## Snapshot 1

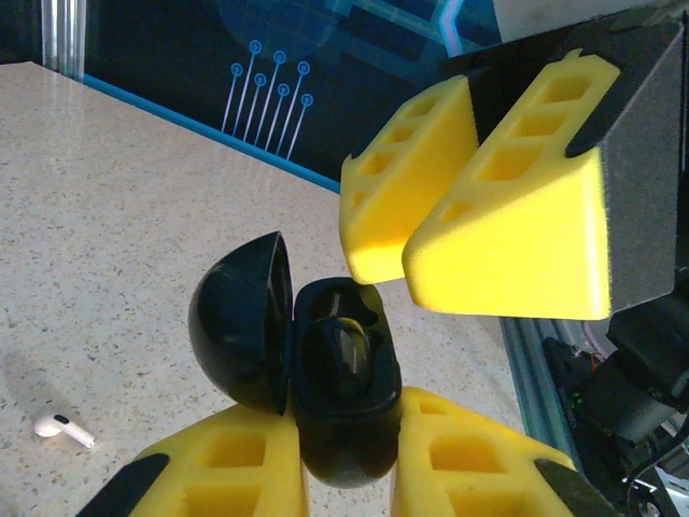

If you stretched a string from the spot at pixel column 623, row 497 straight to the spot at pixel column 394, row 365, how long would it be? 357 millimetres.
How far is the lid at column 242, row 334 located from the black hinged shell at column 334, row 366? 16 millimetres.
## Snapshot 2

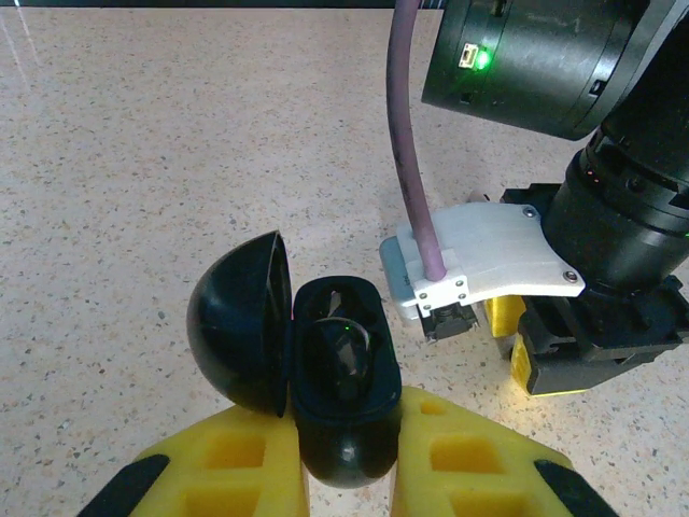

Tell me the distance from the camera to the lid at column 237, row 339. 66 millimetres.
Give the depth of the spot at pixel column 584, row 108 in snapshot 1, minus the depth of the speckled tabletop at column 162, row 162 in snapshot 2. -241 millimetres.
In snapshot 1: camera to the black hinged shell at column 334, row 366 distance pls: 70 millimetres.
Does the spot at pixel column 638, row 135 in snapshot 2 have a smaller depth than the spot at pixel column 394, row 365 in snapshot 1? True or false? False.
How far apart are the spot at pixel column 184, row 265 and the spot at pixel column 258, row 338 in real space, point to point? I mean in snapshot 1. 322 millimetres.
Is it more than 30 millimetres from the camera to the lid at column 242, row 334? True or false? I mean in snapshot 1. True.
